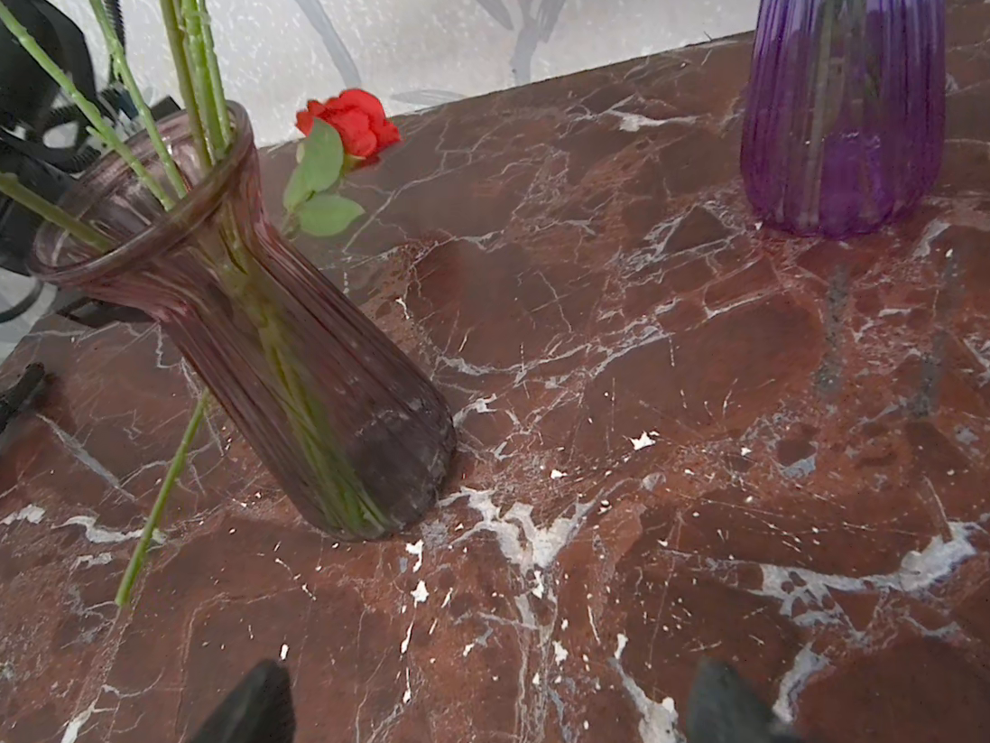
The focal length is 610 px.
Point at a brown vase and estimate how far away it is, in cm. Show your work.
Position in the image: (328, 397)
Edge pixels: (103, 159), (445, 470)
Size in pixels = √((445 - 103)² + (470 - 159)²) = 462 px
True size ≈ 21.8 cm
Distance from the camera = focal length · true size / size in pixels = 610 · 21.8 / 462 = 28.8 cm
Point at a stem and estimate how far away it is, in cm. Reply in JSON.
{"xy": [135, 567], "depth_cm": 39.8}
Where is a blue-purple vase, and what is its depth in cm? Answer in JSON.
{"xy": [845, 89], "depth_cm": 31.4}
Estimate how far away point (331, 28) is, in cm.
68.2
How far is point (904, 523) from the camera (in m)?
0.27
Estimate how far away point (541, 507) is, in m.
0.33
